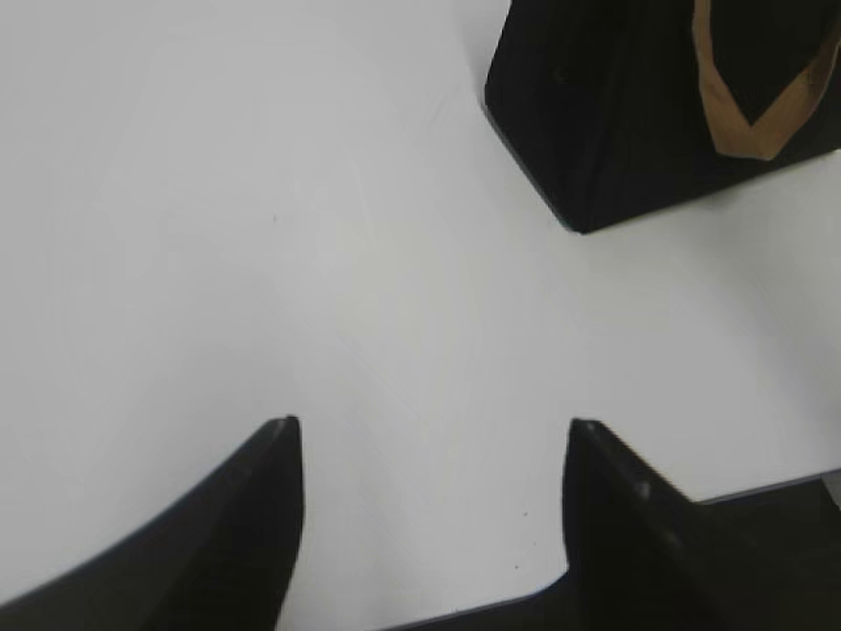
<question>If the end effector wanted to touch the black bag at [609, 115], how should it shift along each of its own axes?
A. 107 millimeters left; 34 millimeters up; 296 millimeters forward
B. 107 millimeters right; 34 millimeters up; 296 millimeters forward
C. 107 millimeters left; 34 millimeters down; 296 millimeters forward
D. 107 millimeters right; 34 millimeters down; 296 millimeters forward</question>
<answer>B.</answer>
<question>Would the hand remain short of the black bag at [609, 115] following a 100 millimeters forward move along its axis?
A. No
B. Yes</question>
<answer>B.</answer>
